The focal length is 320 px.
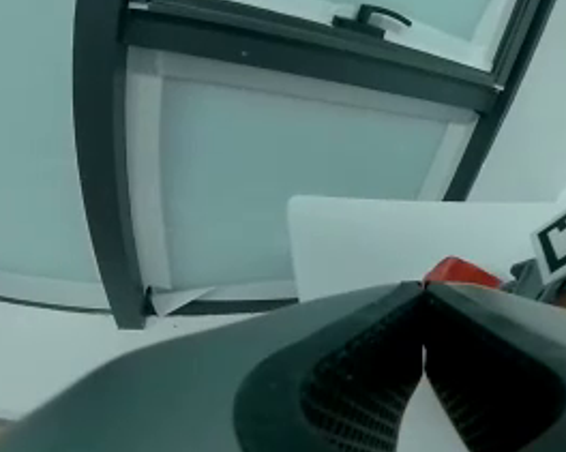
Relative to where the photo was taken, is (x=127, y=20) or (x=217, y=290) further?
(x=217, y=290)

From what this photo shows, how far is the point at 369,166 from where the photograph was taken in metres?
0.845

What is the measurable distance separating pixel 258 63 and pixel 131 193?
17.84 inches

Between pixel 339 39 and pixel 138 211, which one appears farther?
pixel 138 211

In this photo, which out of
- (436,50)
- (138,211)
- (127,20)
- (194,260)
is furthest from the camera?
(194,260)

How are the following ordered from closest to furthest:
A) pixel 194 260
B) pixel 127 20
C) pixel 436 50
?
1. pixel 127 20
2. pixel 436 50
3. pixel 194 260

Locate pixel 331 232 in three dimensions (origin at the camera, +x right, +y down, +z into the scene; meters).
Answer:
(0.060, 0.009, 0.426)

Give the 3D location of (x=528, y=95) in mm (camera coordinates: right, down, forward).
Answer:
(579, -292, 580)

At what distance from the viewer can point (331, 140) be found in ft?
2.558

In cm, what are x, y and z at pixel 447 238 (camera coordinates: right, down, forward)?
(23.1, 2.9, 44.2)

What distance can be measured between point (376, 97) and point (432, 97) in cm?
13.6

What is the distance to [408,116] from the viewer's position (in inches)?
29.46

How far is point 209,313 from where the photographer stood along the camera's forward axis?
107.9 centimetres

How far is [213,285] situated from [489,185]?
2.859ft

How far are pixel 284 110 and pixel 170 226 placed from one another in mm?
434

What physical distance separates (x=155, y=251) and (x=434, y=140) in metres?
0.830

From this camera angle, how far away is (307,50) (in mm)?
568

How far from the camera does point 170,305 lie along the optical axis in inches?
41.28

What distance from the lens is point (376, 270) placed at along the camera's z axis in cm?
38.5

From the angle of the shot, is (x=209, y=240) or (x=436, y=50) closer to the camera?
(x=436, y=50)

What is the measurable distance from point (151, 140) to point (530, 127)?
0.889m

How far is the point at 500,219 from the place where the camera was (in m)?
0.492

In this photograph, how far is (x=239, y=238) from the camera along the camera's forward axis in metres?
0.970
